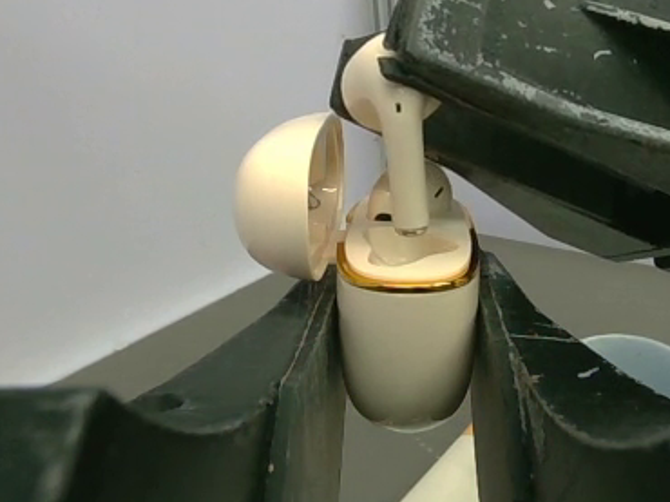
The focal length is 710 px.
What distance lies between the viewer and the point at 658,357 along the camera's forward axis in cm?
46.4

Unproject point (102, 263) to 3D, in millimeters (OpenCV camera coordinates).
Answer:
(-242, 11, 771)

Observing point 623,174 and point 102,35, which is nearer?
point 623,174

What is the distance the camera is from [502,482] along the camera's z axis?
8.5cm

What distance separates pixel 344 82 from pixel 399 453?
0.481 meters

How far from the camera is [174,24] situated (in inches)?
30.46

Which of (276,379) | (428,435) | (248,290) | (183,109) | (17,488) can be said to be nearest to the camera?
(17,488)

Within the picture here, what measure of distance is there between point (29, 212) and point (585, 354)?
27.29 inches

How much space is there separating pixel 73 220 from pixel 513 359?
70.8 cm

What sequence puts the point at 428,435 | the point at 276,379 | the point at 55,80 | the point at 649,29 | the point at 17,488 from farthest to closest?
the point at 55,80 → the point at 428,435 → the point at 649,29 → the point at 276,379 → the point at 17,488

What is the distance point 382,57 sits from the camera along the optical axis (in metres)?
0.102

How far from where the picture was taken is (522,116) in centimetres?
10.3

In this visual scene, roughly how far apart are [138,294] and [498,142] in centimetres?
73.1

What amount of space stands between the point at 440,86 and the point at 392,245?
3.2cm

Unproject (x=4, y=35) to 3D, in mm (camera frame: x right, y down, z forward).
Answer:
(-298, -196, 651)

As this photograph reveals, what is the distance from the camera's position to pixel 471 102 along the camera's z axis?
102mm

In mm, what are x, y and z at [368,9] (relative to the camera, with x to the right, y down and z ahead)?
(48, -349, 997)

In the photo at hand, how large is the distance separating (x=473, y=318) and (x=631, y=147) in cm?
4.0

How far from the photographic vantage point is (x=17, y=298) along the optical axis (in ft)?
2.336

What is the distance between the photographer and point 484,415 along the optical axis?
0.345 feet

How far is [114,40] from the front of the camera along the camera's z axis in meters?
0.728

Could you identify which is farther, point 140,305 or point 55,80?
point 140,305

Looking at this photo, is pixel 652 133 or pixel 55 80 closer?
pixel 652 133
